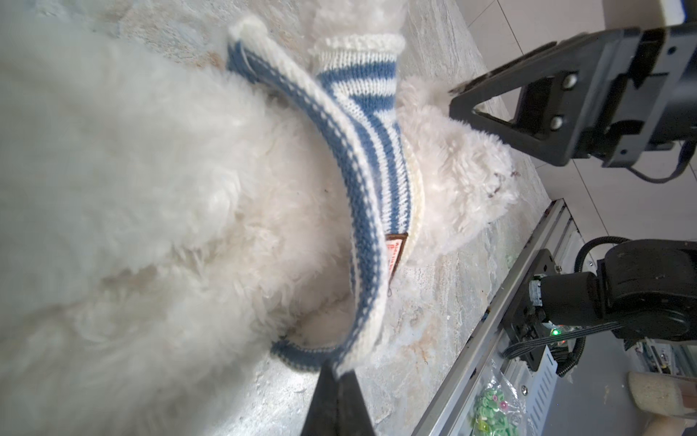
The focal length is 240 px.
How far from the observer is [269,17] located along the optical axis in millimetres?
229

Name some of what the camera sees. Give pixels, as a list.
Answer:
- striped sweater (373,158)

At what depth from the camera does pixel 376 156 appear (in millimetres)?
106

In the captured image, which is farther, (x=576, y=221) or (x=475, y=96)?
(x=576, y=221)

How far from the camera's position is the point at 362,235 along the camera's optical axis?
0.085m

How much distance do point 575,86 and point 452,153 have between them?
80mm

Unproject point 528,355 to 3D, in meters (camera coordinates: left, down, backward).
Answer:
(-0.240, 0.143, -0.302)

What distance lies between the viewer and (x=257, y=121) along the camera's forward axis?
0.089m

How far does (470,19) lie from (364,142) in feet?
2.147

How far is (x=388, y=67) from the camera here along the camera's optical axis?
11.1 centimetres

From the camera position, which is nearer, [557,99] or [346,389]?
[346,389]

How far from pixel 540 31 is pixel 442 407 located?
0.645 m

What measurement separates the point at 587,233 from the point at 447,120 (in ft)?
2.027

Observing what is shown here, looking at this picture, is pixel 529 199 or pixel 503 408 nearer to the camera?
pixel 503 408

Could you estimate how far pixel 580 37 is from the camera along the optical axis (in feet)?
0.465

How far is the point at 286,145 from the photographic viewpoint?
94mm

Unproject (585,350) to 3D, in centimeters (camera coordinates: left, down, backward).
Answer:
(-41.5, 18.2, -40.3)

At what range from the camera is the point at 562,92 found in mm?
148
